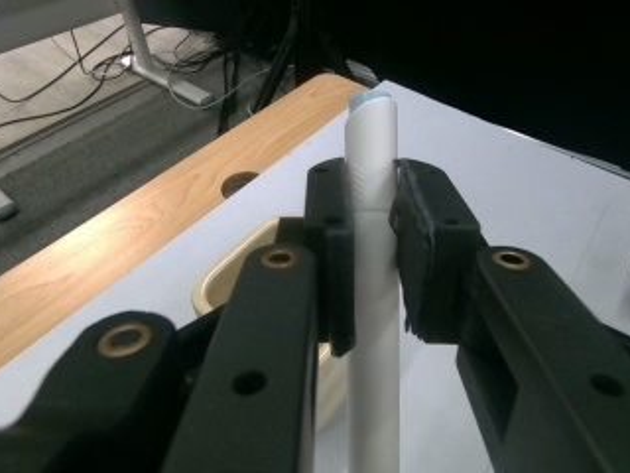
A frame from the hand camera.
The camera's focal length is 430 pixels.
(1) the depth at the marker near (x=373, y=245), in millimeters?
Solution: 103 millimeters or so.
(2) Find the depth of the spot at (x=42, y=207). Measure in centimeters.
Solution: Roughly 130.6 centimeters from the viewpoint.
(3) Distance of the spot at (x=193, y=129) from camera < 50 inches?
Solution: No
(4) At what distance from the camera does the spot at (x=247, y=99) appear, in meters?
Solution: About 1.676 meters.
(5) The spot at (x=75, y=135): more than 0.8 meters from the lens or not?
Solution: Yes
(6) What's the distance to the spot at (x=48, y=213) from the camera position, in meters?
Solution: That's 1.291 meters.
